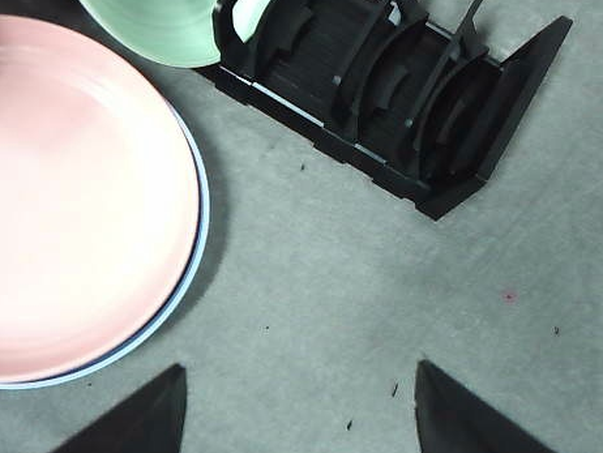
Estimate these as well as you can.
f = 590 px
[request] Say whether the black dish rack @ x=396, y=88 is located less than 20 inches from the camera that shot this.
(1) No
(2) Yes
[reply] (2) Yes
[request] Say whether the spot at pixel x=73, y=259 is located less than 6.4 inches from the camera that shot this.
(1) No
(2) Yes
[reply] (1) No
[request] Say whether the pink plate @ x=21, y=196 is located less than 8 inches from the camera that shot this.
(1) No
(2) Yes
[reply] (1) No
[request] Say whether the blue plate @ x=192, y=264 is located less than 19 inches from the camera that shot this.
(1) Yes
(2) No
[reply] (1) Yes
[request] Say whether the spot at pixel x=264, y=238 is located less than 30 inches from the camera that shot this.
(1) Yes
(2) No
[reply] (1) Yes
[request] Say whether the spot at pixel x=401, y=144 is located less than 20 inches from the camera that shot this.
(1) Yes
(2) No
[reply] (1) Yes
